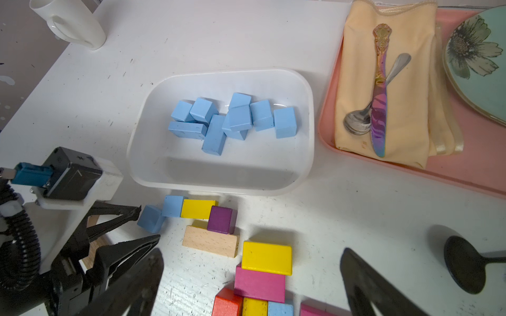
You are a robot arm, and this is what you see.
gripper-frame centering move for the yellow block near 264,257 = 1.4 cm right, 10.2 cm down
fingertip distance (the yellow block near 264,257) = 12.7 cm
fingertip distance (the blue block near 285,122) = 19.0 cm
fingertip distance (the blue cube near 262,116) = 19.7 cm
